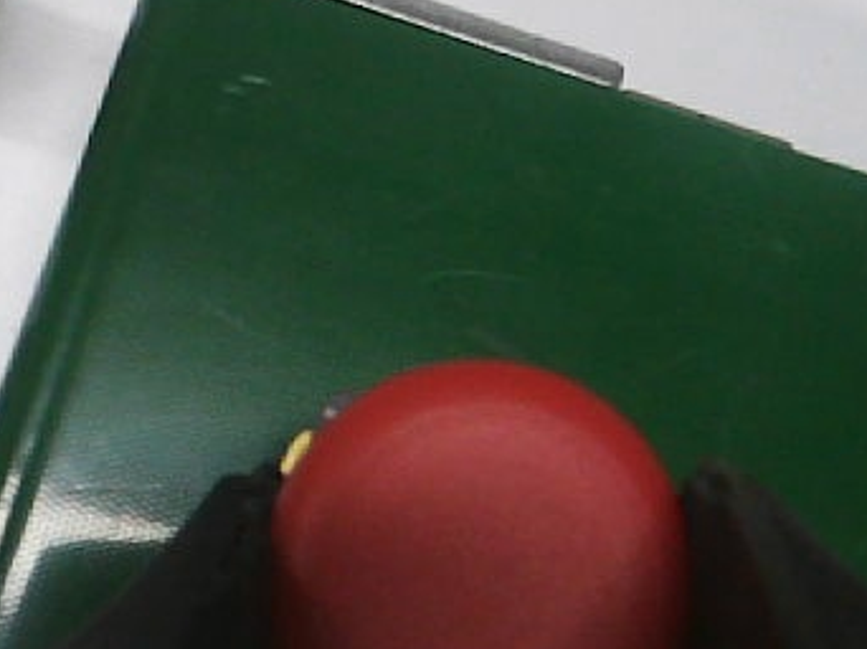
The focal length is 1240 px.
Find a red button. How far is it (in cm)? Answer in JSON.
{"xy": [482, 553], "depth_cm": 11.3}
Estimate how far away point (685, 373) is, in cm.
19.8
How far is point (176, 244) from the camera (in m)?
0.185
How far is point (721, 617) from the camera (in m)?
0.109
